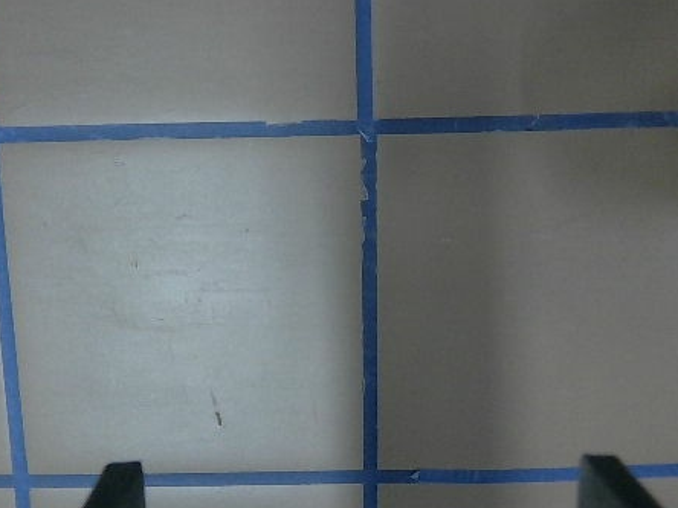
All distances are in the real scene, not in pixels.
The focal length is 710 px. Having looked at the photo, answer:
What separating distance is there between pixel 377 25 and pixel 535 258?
0.179 metres

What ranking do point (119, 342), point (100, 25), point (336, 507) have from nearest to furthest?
point (100, 25) → point (119, 342) → point (336, 507)

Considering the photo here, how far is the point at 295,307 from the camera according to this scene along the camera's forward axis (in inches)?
18.29

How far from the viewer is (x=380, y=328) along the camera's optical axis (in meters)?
0.471

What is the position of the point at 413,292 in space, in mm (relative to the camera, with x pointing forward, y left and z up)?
(466, -48, -25)

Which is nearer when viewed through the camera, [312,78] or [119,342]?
[312,78]

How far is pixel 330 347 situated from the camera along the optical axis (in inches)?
18.58

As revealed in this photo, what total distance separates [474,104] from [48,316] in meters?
0.306

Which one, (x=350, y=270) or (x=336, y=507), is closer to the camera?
(x=350, y=270)

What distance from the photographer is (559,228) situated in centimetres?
46.0

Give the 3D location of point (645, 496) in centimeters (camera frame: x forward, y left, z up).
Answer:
(13.0, -5.4, -4.3)

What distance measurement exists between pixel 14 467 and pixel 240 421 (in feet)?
0.524

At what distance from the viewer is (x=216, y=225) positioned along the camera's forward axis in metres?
0.450

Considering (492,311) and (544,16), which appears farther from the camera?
(492,311)

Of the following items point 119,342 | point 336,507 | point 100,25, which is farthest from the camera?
point 336,507

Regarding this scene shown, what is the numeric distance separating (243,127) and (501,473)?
11.48 inches

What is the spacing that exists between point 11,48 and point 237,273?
19.8 cm

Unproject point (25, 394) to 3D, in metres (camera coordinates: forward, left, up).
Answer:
(0.471, 0.211, -0.095)

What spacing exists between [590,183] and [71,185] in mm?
329

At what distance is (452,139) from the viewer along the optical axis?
444 mm

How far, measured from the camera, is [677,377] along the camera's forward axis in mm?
487

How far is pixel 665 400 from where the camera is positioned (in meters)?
0.490

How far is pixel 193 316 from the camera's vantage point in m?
0.463
